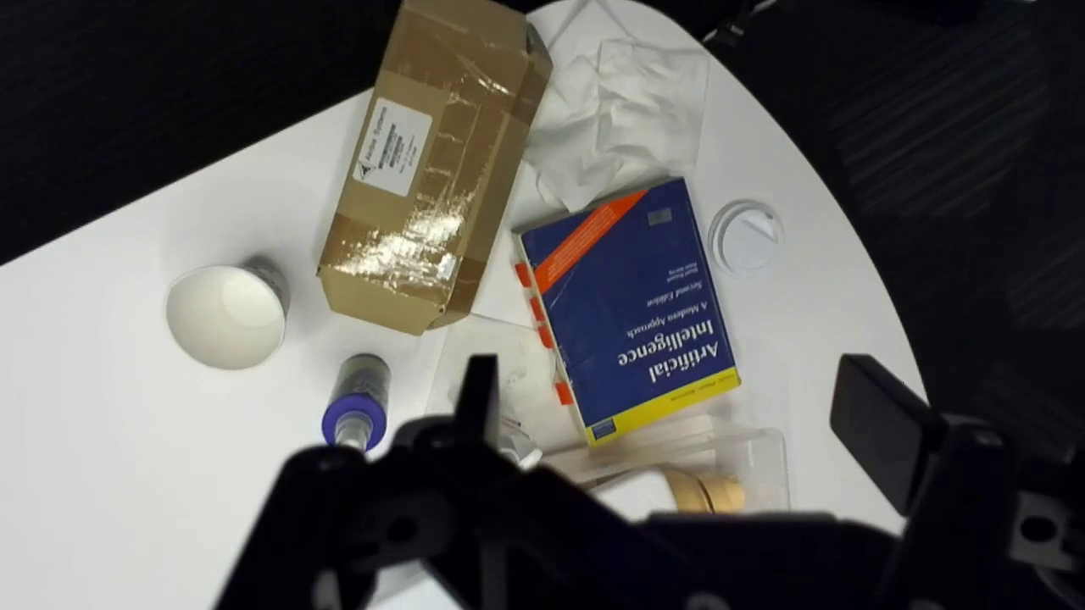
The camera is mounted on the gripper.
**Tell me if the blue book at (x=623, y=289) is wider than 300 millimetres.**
no

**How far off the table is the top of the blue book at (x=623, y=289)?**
48 millimetres

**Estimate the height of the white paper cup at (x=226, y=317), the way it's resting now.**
107 millimetres

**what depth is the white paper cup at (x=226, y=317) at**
587 millimetres

